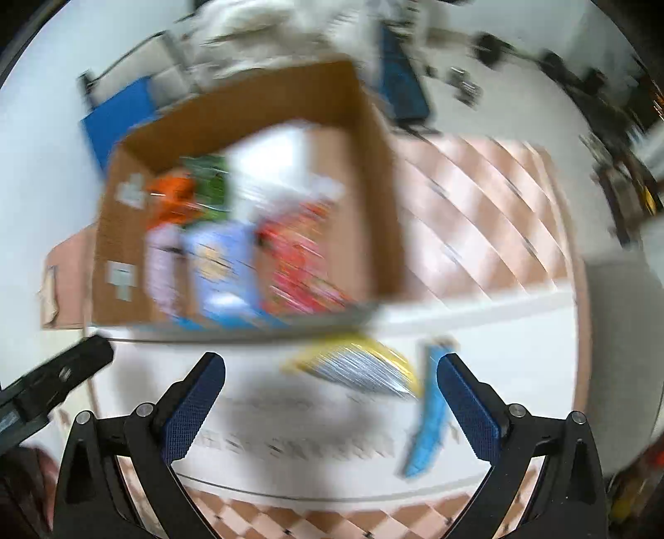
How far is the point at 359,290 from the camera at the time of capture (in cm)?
23.6

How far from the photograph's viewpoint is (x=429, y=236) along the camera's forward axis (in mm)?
244

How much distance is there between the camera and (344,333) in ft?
0.790

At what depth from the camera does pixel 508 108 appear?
37.56 inches

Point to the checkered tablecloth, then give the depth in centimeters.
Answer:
(477, 207), 24.1 centimeters

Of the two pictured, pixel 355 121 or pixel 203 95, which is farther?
pixel 355 121

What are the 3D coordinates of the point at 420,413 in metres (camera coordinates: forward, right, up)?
(0.222, 0.091, -0.133)

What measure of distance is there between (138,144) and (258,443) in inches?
15.81

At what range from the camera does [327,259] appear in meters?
0.244

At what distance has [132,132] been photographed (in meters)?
0.209

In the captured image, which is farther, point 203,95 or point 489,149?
point 489,149

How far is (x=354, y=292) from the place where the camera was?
236mm

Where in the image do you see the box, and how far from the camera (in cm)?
(373, 186), 24.6 cm

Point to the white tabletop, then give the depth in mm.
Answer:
(290, 456), 230 mm

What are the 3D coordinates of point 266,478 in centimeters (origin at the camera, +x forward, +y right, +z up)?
(22.9, -7.3, -23.2)

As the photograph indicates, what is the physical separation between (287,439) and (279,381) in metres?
0.068

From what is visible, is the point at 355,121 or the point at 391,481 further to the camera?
the point at 355,121

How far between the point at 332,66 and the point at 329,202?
15.0 cm

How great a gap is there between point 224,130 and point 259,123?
0.045 m

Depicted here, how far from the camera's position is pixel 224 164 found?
221mm
